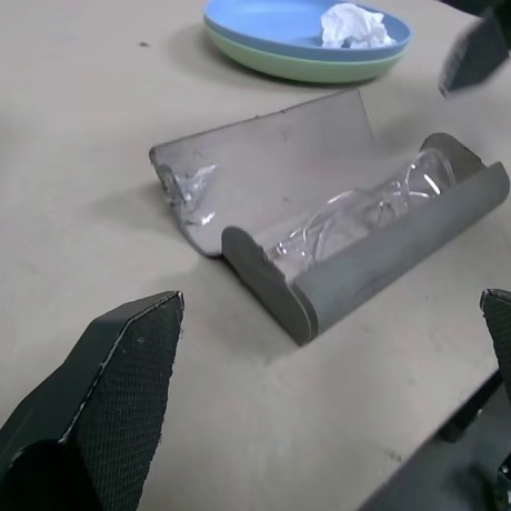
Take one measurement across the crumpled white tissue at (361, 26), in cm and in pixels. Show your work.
Physical span ≈ 5.6 cm
Opposite edges: (321, 26), (384, 26)
Span in the image = 384 - 321 = 63 px
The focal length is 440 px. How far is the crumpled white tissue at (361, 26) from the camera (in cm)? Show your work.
Distance from the camera = focal length * physical span / span in the image = 440 * 5.6 / 63 = 39.1 cm
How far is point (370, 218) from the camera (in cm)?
23.3
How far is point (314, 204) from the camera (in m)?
0.240
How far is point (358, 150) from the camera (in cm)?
28.8
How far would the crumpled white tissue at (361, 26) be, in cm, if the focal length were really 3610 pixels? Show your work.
Distance from the camera = focal length * physical span / span in the image = 3610 * 5.6 / 63 = 320.9 cm
